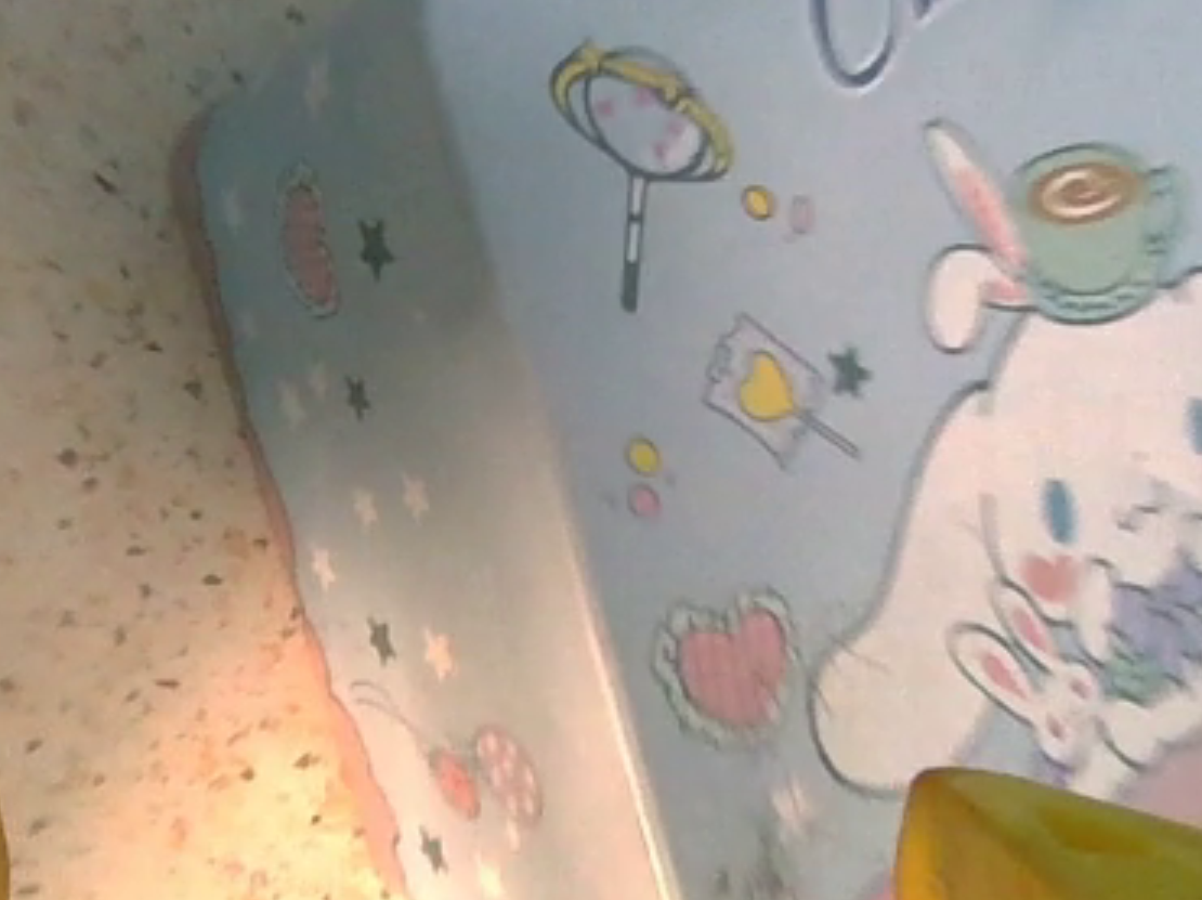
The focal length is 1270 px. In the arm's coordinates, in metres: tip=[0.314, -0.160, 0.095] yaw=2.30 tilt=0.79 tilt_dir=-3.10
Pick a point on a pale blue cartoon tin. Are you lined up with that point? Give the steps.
Pale blue cartoon tin: at (823, 307)
Spot straight below the gripper: (97, 690)
Offset right in the picture ≈ 0.053 m
Offset up in the picture ≈ 0.045 m
Picture right, in the arm's axes = (cos(yaw), sin(yaw)) = (cos(2.30), sin(2.30)) = (-0.666, 0.746)
Picture up, in the arm's axes = (-sin(yaw), cos(yaw)) = (-0.746, -0.666)
Move = offset right × picture right + offset up × picture up = 0.053 × (-0.666, 0.746) + 0.045 × (-0.746, -0.666) = (-0.069, 0.010) m
Goal = tip + move = (0.314, -0.160) + (-0.069, 0.010) = (0.245, -0.150) m
Length of the move = √((-0.069)² + 0.010²) = 0.070 m
Lined up (within 0.02 m)? 0.070 ≥ 0.02, so no
